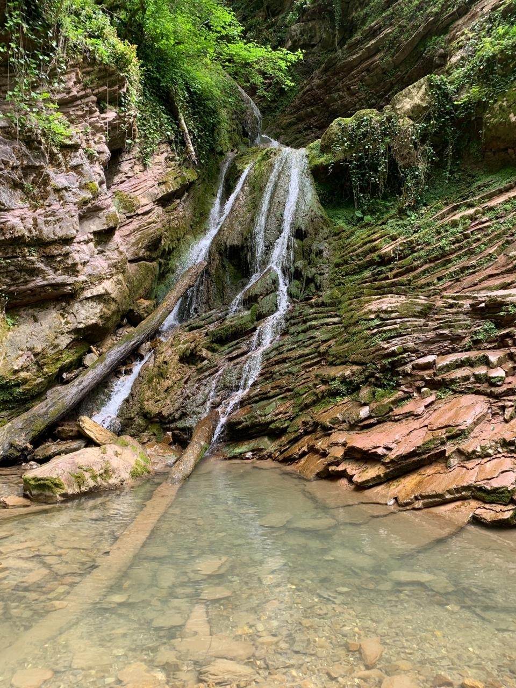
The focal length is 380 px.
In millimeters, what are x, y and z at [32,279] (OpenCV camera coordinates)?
(-5001, -1425, 8453)

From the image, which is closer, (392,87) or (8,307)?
(8,307)

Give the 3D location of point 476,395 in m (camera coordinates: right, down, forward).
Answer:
(3.15, 0.75, 5.50)

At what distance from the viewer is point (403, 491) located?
15.9 ft

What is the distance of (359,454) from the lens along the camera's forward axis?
225 inches

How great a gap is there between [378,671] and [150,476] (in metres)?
5.30

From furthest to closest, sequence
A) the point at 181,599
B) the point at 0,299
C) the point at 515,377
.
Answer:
the point at 0,299
the point at 515,377
the point at 181,599

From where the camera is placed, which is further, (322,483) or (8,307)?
(8,307)

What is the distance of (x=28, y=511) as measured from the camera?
5.09 meters

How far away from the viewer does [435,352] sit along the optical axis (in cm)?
667

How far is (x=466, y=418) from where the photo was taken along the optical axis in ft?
16.8

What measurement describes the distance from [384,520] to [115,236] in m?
9.67

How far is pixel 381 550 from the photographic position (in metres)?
3.61

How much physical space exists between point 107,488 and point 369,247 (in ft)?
28.6

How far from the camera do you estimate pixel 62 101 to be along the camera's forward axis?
29.8 feet

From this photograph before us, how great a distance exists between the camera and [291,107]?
67.8 feet

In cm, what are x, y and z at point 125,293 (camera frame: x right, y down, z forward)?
(-374, -143, 1076)

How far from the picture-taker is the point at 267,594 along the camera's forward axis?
2975mm

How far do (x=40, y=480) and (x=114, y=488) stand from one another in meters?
1.07

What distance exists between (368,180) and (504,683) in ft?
42.2

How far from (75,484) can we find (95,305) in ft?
17.1

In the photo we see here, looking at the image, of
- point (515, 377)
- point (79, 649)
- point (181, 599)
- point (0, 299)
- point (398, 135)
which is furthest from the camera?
point (398, 135)

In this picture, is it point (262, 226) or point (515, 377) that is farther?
point (262, 226)
